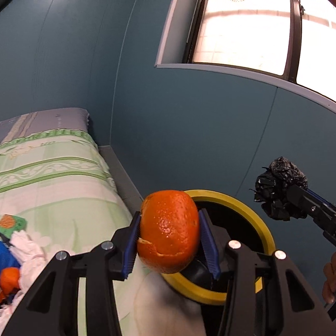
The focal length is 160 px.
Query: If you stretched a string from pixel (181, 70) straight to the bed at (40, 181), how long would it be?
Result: About 66 cm
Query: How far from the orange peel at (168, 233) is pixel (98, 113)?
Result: About 165 cm
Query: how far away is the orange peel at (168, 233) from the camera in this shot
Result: About 9 cm
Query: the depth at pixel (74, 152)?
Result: About 46 cm
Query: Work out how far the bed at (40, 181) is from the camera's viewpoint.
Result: About 31 cm
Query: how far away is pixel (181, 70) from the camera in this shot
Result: About 60 cm
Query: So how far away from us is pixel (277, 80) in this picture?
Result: About 29 cm
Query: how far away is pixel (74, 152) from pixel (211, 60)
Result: About 76 cm
